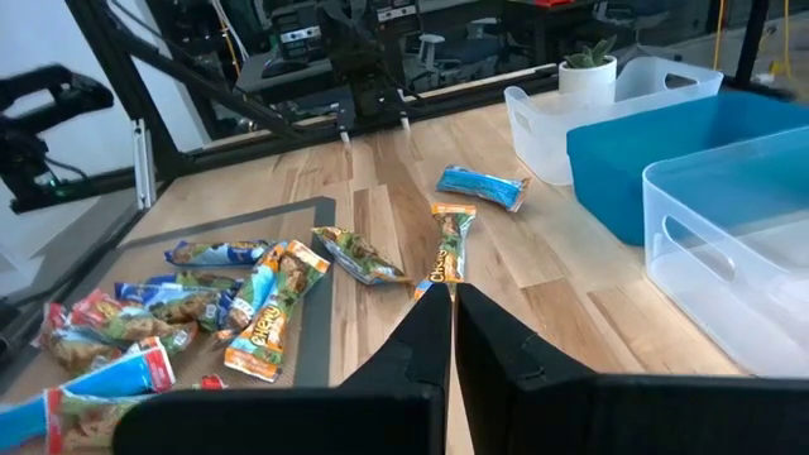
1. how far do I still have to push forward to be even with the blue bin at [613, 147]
about 31.8 centimetres
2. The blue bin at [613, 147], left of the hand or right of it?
right
